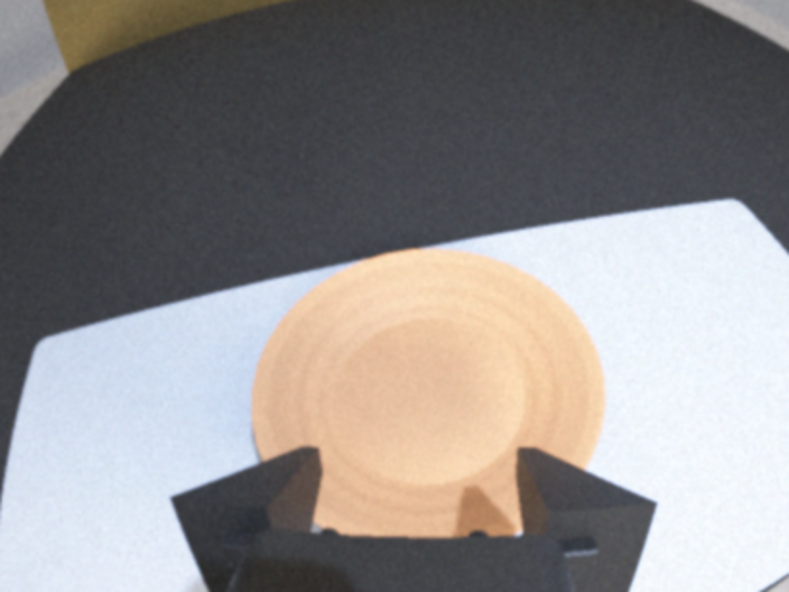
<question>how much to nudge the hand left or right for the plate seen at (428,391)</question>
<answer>right by 0.1 centimetres</answer>
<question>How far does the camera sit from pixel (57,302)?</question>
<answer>30.4 centimetres</answer>
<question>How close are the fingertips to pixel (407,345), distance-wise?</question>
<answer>10.9 centimetres</answer>
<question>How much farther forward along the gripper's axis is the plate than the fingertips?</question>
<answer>8.4 centimetres</answer>
